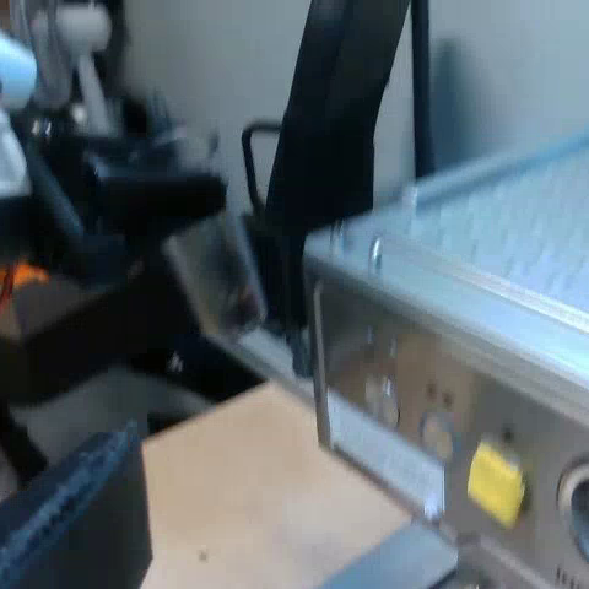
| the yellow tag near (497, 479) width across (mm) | 21 |
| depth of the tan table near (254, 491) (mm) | 642 |
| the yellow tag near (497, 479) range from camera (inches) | 9 |
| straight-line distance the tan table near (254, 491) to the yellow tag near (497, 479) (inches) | 17 |
